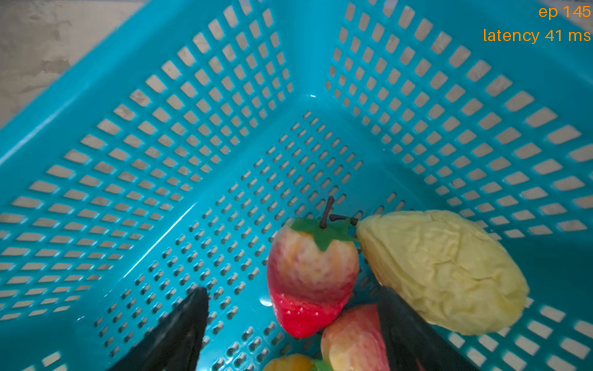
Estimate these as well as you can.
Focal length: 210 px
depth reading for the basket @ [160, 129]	12.5 cm
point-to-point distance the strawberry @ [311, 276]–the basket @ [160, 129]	12.0 cm
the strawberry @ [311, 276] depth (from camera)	11.9 cm
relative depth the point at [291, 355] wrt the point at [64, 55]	-8.9 cm
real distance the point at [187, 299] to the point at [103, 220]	10.3 cm
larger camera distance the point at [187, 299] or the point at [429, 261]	the point at [429, 261]
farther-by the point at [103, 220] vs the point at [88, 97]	4.4 cm
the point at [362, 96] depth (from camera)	15.5 cm
